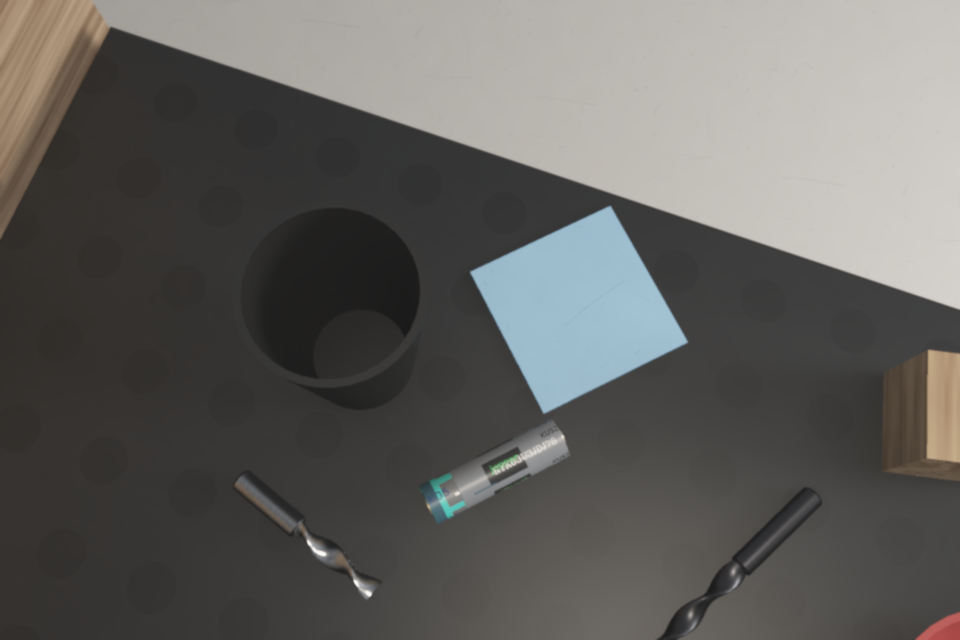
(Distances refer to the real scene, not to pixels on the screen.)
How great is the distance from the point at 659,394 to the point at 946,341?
13.7cm

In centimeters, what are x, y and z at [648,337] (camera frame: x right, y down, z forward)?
(7.8, 0.8, 45.4)

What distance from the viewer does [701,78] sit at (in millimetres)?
1459

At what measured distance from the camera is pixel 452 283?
46.2 cm

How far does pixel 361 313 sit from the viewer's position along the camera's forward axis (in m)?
0.45

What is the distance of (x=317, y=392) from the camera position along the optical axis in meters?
0.37

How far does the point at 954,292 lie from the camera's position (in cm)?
137.4

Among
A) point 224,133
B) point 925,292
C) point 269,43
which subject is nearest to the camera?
point 224,133

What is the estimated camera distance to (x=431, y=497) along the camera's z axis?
418mm

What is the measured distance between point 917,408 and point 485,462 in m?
0.18

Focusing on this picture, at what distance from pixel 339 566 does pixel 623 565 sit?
0.403 ft

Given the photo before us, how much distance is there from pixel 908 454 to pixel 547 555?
159mm

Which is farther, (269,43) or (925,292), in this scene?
(269,43)

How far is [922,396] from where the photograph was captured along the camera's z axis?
1.341 ft

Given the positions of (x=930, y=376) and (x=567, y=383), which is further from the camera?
(x=567, y=383)

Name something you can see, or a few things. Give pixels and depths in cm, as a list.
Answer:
- battery (494, 470): 42.1 cm
- tile (577, 309): 45.7 cm

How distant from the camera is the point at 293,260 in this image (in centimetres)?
38.6

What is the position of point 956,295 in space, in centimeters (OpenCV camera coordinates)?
(66.4, -3.4, 137.3)
